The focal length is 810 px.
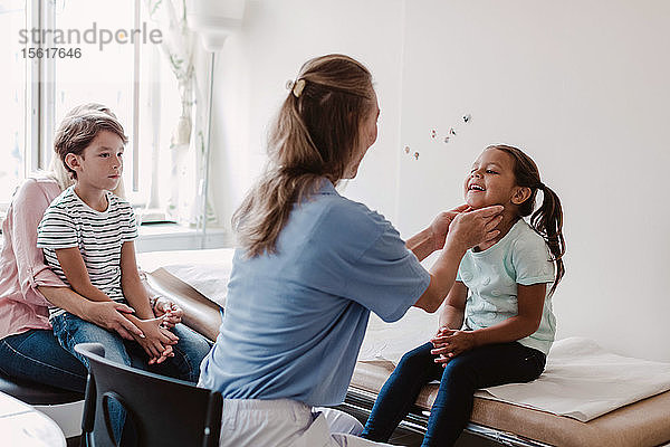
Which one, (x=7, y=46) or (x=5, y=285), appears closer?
(x=5, y=285)

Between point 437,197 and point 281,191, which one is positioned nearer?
point 281,191

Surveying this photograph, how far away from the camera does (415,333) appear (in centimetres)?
244

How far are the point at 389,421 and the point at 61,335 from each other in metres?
0.86

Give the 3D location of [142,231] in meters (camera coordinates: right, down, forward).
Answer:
(-0.90, 0.04, 3.81)

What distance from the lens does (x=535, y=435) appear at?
1.77m

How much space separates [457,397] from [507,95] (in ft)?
4.15

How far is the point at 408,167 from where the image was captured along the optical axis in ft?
10.2

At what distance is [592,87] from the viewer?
2.54 metres

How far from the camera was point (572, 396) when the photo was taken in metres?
1.89

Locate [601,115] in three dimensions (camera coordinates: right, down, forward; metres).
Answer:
(0.83, -0.33, 2.53)

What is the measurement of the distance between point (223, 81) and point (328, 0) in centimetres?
82

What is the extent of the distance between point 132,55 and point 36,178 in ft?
6.33

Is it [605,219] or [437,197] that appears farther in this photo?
[437,197]

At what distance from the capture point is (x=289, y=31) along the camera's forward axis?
363cm

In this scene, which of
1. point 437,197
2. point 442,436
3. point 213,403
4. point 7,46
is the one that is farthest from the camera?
point 7,46

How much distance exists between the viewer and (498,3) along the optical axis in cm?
278

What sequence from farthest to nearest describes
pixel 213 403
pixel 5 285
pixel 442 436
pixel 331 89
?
pixel 5 285, pixel 442 436, pixel 331 89, pixel 213 403

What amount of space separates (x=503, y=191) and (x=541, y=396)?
0.50 m

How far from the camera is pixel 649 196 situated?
7.95ft

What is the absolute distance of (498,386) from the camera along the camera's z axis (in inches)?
75.4

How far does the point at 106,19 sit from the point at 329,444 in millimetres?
3083

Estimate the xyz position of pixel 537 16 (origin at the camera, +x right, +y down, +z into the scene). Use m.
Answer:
(0.67, -0.68, 2.67)
